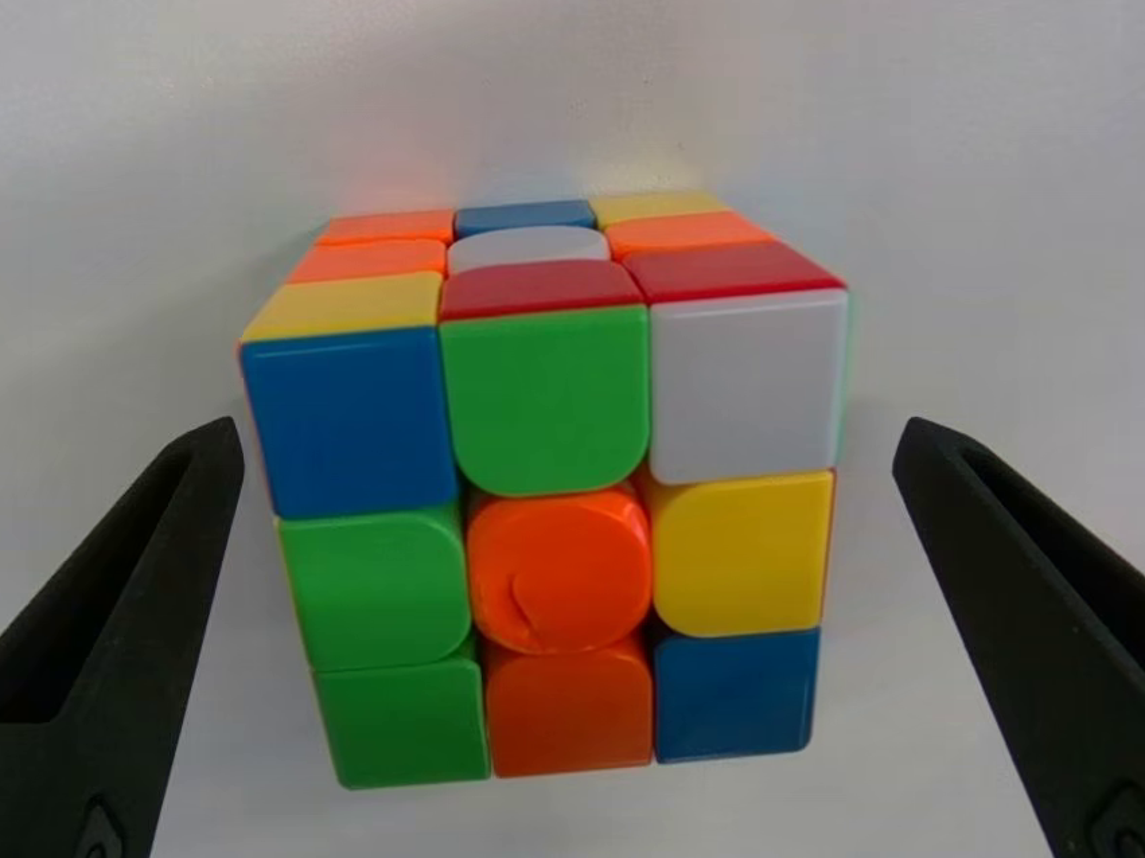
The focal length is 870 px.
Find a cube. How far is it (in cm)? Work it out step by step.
Location: (373, 564)
Opposite edges: (294, 598), (465, 580)
Span in the image = √((465 − 294)² + (598 − 580)²) = 172 px
Actual span ≈ 1.8 cm
Depth = focal length × actual span ÷ span in the image = 870 × 1.8 ÷ 172 = 9.1 cm
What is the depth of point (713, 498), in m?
0.086
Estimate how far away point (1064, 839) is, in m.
0.084
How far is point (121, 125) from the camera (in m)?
0.121
